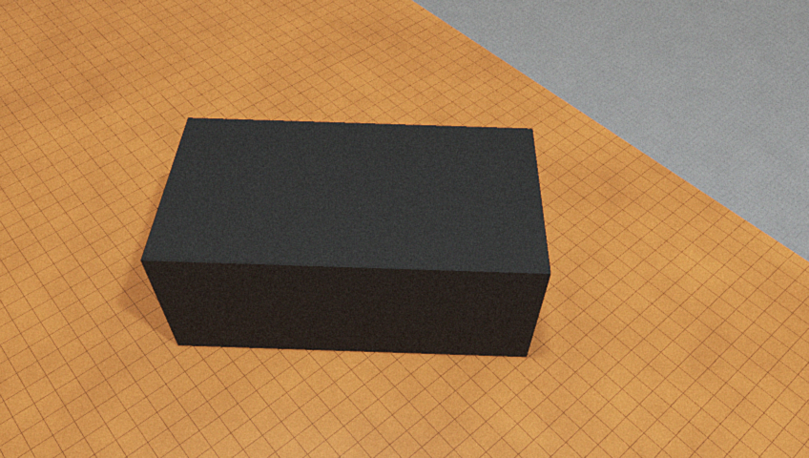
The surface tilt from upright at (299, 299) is 0°.
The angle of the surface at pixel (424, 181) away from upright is 90°.
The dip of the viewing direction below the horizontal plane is 50°.
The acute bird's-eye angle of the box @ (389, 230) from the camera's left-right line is 2°.
